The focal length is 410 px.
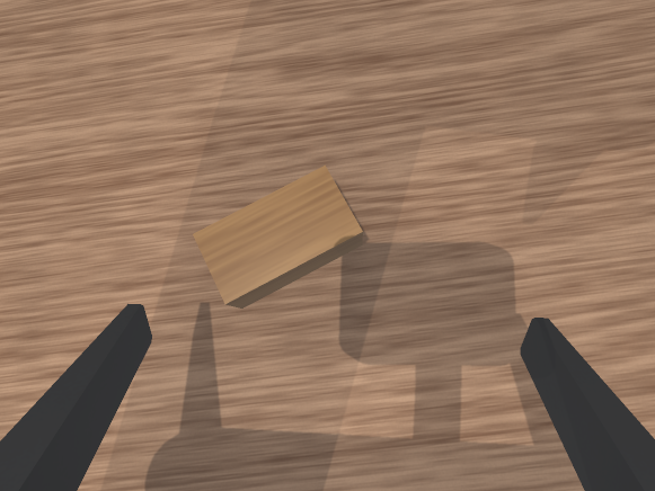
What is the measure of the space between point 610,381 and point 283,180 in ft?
0.455

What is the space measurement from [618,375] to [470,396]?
51mm

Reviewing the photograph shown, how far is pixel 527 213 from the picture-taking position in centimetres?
15.6

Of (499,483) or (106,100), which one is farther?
(106,100)

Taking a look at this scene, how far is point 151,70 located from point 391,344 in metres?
0.154

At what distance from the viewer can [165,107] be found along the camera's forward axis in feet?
0.581

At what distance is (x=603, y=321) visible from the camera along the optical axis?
145 millimetres

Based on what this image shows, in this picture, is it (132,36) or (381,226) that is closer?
(381,226)

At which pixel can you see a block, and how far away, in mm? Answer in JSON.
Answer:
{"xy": [279, 239], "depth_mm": 139}

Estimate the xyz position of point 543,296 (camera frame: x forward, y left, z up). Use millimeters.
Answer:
(149, -78, -19)

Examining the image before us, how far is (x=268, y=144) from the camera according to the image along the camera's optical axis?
0.557ft

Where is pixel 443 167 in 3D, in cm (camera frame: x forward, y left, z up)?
(16.2, -4.6, 3.1)

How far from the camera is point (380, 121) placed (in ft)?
0.553

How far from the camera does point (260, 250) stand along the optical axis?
0.139 metres

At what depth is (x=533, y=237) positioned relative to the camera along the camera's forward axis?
0.154 meters

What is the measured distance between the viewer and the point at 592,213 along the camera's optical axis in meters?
0.154

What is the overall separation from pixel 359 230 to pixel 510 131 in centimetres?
7.8
